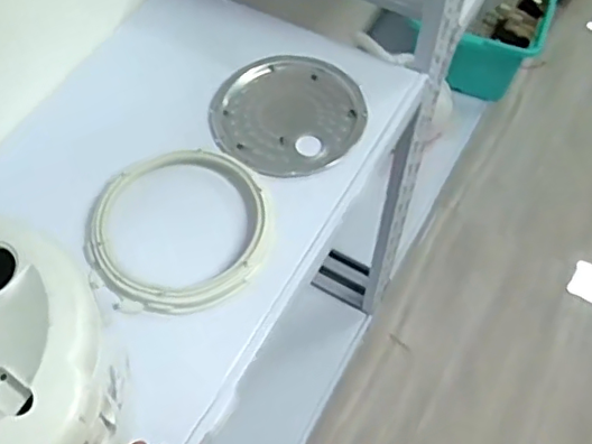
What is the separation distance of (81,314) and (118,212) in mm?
297

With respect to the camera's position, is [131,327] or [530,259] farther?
[530,259]

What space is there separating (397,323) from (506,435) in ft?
1.202

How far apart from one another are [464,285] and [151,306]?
1.243 metres

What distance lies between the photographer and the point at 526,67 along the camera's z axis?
89.47 inches

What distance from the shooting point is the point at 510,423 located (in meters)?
1.640

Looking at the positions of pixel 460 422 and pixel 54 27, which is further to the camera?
pixel 460 422

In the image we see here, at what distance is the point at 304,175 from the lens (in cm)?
73.2

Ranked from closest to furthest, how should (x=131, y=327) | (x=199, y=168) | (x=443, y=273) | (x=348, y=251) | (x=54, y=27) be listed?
1. (x=131, y=327)
2. (x=199, y=168)
3. (x=54, y=27)
4. (x=348, y=251)
5. (x=443, y=273)

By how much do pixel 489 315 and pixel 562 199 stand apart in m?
0.425

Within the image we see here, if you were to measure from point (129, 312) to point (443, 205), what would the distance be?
129.0 centimetres

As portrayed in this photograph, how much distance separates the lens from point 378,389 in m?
1.598

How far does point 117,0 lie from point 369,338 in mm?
1125

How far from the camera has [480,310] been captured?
172.9 cm

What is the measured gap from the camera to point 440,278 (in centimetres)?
174.6

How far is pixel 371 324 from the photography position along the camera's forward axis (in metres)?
1.685

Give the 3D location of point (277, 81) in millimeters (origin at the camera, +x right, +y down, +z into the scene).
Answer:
(-24, -181, 814)

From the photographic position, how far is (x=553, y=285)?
1.774 metres

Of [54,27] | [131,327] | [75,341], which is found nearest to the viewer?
[75,341]

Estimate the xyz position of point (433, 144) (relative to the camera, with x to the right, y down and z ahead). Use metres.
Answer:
(0.376, -0.216, 1.777)

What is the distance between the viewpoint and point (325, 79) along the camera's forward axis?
2.705 feet

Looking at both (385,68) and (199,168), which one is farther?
(385,68)

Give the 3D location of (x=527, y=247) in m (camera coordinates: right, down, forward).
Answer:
(0.637, 0.067, 1.815)
